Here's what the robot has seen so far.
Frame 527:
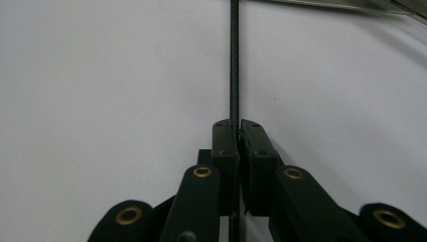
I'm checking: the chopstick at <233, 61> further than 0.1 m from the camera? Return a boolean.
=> true
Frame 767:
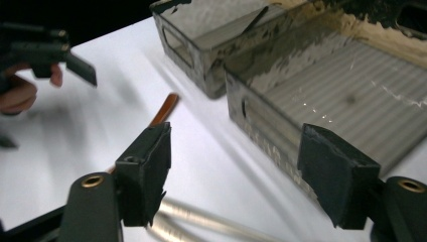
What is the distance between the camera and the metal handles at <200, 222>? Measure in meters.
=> 0.192
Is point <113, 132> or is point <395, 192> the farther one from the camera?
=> point <113, 132>
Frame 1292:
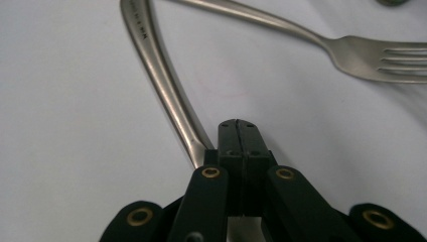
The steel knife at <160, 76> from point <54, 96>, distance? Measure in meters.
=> 0.065
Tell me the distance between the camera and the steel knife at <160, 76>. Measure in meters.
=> 0.124
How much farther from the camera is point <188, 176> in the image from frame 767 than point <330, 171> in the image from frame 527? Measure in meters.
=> 0.122
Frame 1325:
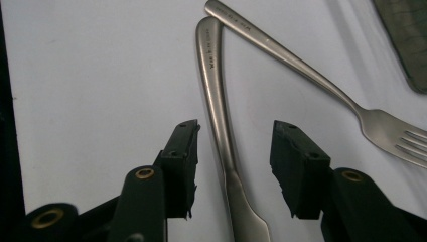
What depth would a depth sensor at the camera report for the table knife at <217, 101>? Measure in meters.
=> 0.143
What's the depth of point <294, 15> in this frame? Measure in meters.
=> 0.157
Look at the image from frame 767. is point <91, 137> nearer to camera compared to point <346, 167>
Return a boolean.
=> false
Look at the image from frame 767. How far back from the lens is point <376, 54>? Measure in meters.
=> 0.306
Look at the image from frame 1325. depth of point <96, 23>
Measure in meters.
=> 0.154
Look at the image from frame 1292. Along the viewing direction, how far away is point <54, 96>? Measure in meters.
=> 0.128
